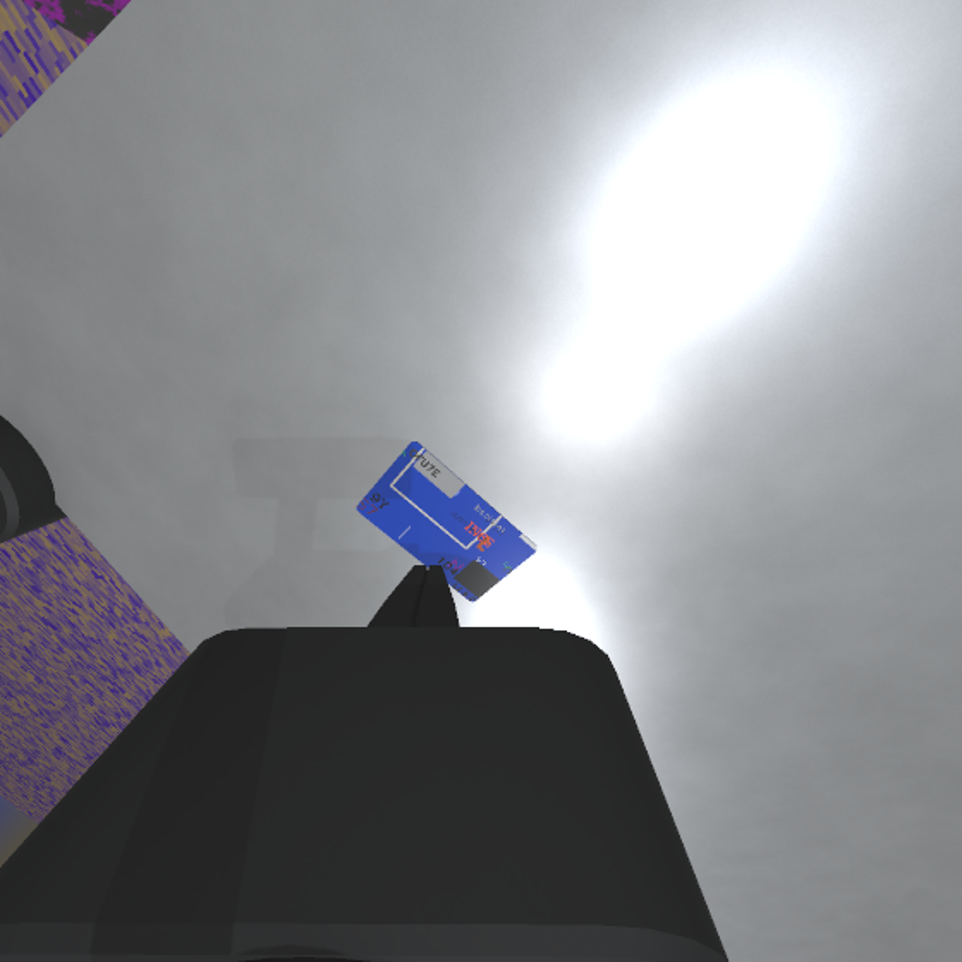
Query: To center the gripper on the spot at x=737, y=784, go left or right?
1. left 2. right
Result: 2
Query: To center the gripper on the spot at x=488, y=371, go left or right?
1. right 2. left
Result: 1
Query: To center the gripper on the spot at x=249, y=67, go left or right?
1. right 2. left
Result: 2
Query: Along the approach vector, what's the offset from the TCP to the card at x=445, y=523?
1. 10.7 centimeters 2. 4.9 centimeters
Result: 2
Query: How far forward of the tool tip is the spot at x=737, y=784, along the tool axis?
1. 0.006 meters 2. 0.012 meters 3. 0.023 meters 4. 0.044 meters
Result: 3
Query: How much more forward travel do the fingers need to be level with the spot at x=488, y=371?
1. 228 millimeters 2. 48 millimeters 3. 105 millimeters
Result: 2
